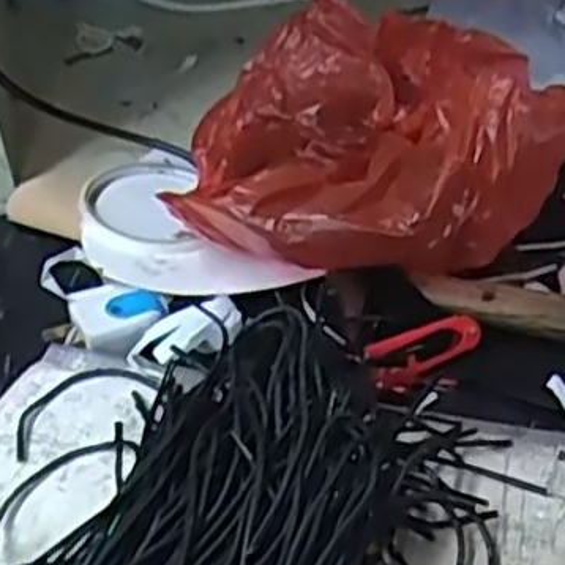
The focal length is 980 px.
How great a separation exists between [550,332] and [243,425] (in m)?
0.18

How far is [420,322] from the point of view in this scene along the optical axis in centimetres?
48.0

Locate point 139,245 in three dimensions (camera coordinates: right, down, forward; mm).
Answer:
(-77, -19, 546)

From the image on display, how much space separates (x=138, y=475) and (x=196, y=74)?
1.362ft

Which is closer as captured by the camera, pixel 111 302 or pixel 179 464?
pixel 179 464

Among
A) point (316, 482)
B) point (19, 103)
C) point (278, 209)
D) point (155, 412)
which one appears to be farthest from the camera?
point (19, 103)

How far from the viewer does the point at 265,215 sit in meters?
0.47

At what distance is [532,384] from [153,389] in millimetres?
176

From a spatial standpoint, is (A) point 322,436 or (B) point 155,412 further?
(B) point 155,412

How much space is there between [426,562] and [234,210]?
0.20 m

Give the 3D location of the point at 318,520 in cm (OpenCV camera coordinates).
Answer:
(1.2, 8.0, 32.5)

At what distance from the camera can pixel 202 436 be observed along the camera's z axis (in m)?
0.37

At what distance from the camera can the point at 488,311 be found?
1.576ft

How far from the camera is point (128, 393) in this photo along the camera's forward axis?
16.99 inches

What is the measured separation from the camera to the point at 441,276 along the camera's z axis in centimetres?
48.9

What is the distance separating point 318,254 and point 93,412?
5.12 inches

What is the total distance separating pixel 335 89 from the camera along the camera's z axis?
0.59m

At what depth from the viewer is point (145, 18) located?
2.607 feet

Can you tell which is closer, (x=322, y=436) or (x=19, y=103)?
(x=322, y=436)

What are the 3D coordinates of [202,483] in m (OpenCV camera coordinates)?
(-0.029, 0.072, 0.346)

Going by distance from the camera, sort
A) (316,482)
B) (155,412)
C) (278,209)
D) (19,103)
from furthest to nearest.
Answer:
(19,103)
(278,209)
(155,412)
(316,482)

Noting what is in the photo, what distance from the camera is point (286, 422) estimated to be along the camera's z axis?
365 mm

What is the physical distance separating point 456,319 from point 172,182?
0.22 m
